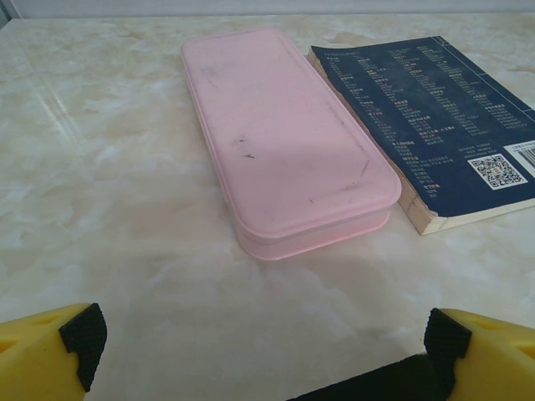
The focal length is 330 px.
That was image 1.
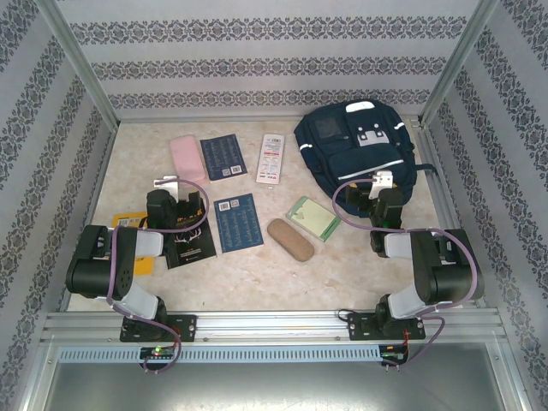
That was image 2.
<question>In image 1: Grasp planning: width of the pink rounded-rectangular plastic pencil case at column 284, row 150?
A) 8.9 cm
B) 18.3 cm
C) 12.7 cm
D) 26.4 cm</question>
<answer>A) 8.9 cm</answer>
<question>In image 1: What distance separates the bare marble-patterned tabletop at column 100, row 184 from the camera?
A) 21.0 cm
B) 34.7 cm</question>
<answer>A) 21.0 cm</answer>
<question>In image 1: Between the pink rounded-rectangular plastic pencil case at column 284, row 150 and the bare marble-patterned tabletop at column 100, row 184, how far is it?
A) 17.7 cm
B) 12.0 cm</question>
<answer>B) 12.0 cm</answer>
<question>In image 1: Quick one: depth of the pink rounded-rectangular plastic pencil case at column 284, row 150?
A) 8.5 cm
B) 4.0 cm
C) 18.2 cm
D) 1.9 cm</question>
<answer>C) 18.2 cm</answer>
